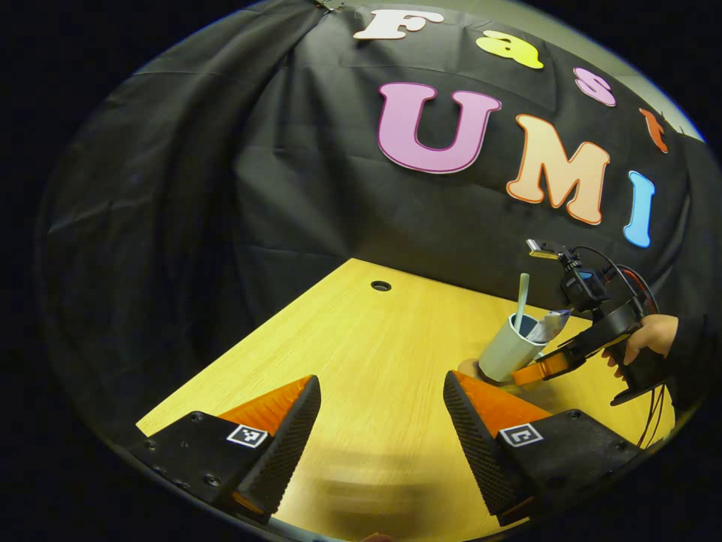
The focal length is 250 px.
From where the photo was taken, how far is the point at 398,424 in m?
0.243

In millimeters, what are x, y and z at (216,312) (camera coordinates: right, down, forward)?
(-513, 158, 728)

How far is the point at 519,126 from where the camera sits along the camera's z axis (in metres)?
0.442

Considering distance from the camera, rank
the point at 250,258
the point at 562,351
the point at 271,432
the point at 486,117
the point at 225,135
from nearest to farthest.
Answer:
the point at 271,432 → the point at 562,351 → the point at 486,117 → the point at 225,135 → the point at 250,258

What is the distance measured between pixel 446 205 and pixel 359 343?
0.459 m

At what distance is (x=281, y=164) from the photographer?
2.096ft

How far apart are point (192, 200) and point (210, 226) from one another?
12.3 cm

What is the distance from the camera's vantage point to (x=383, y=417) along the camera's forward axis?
9.95 inches

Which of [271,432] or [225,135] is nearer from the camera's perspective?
[271,432]

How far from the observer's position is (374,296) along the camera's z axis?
21.68 inches

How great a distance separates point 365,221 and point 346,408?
54.6 cm

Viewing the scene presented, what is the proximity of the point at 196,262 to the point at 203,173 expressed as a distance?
296 millimetres

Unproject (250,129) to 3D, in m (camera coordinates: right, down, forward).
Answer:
(-0.369, -0.513, 0.592)

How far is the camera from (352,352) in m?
0.366

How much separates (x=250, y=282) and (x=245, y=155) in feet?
1.642

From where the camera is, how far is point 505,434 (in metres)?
0.058

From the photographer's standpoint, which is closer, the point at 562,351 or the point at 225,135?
the point at 562,351

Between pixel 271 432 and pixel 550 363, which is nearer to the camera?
pixel 271 432

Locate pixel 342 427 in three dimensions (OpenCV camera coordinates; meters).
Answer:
(-0.027, 0.211, 0.230)

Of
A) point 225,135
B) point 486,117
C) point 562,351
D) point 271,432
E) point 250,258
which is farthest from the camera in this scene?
point 250,258

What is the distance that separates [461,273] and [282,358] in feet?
1.808

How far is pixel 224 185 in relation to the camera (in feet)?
2.044

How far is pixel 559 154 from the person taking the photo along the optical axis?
0.432 meters
